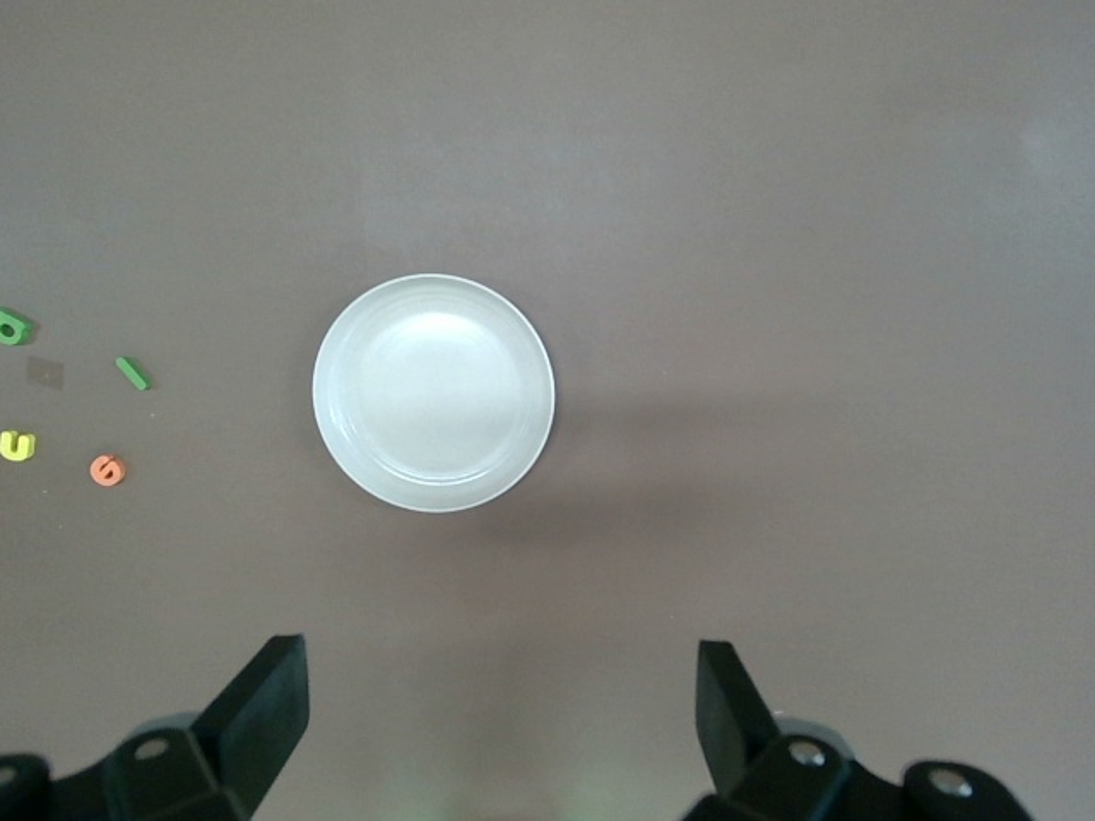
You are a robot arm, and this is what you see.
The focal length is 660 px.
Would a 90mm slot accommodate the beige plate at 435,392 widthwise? nope
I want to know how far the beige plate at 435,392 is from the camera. 565mm
